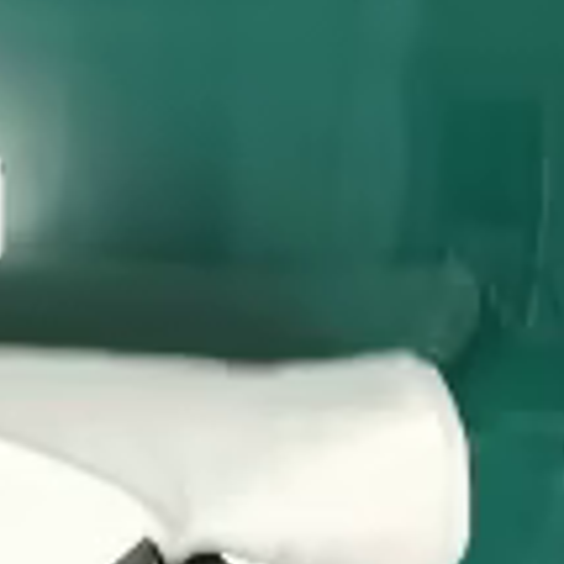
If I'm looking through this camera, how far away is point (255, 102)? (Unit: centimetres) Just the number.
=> 28.1
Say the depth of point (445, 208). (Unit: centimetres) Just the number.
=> 28.2
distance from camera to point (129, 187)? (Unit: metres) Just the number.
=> 0.282
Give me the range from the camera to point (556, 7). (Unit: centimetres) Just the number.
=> 27.8
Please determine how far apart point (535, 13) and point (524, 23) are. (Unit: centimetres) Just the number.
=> 0.3
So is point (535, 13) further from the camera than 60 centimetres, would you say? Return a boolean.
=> False
